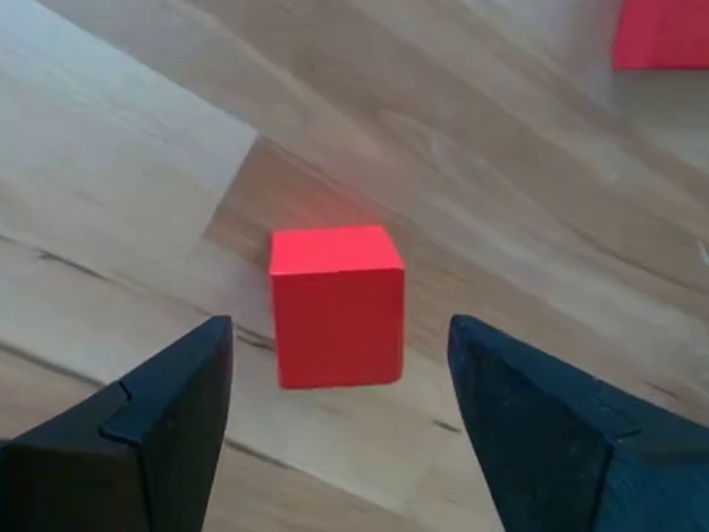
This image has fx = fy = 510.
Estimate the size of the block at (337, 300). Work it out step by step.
True size: about 4.0 cm
Opposite edges: (334, 228), (341, 385)
Apparent size = sqrt((341 - 334)^2 + (385 - 228)^2) = 157 px
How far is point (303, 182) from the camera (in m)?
0.137
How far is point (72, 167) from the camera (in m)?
0.134
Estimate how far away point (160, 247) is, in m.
0.143
